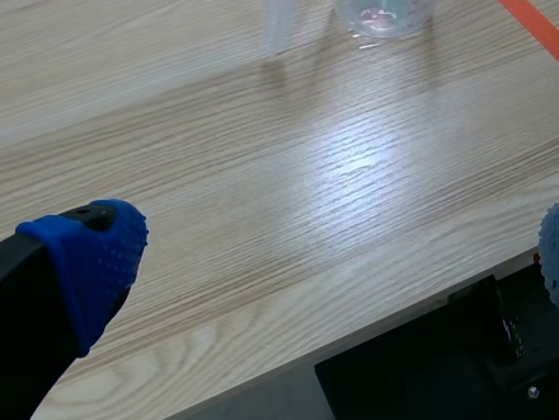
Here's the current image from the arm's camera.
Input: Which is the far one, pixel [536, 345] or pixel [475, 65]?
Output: That would be pixel [536, 345].
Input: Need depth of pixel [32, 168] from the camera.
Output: I'd say 32.2 cm.
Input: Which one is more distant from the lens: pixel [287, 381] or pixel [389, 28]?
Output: Pixel [287, 381] is the farther one.
